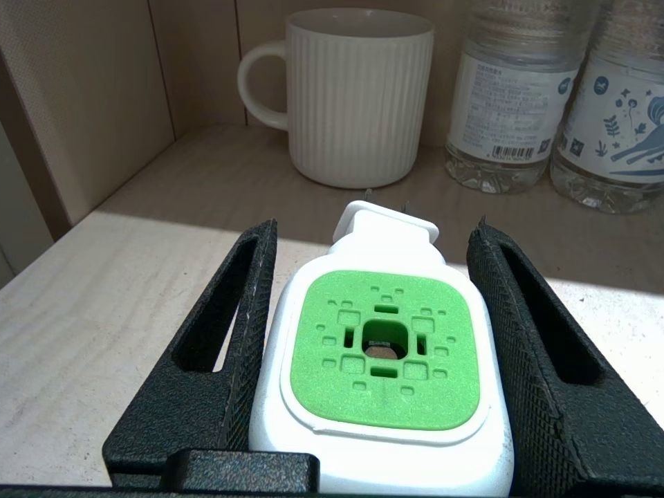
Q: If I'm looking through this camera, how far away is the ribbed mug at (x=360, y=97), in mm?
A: approximately 279 mm
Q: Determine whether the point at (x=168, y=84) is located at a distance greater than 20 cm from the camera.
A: yes
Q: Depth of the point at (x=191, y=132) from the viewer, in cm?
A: approximately 37.8 cm
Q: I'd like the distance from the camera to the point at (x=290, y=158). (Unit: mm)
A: approximately 333 mm
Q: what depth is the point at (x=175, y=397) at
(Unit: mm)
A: approximately 74 mm
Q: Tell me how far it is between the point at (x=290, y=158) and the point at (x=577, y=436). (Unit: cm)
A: approximately 29.1 cm
